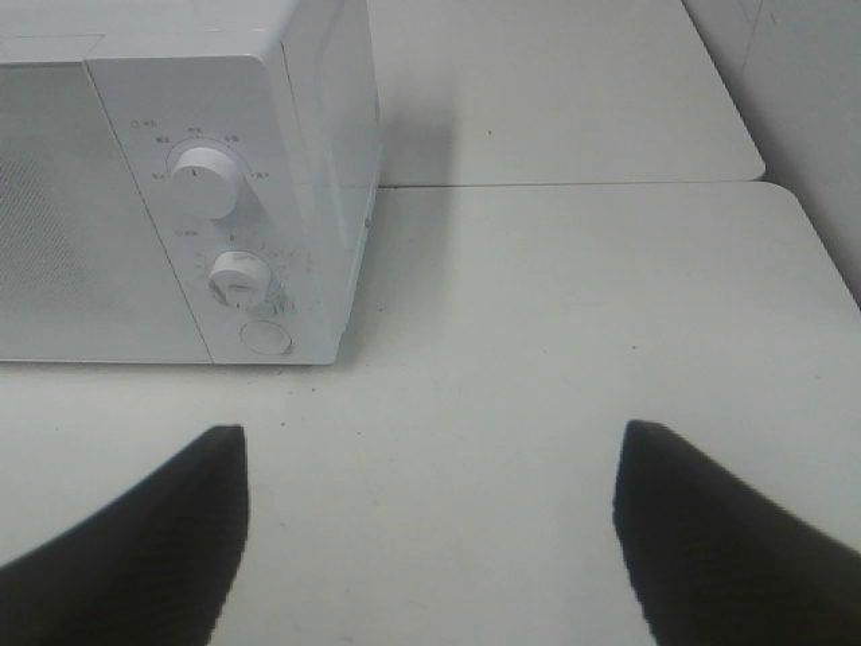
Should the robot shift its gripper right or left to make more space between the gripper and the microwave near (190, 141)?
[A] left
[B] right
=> B
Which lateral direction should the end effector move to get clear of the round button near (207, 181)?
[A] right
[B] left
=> A
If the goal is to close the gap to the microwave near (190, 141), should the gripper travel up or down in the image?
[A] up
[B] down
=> A
